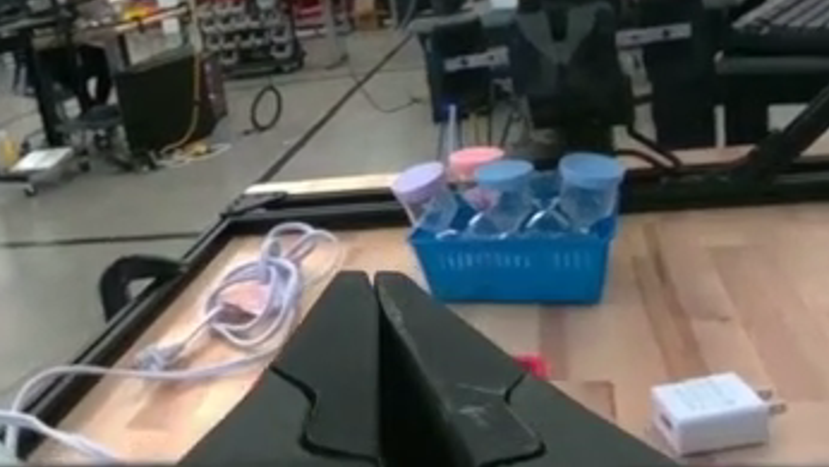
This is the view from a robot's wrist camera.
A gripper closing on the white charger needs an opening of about 1.4 inches.
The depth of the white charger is 15.6 inches.
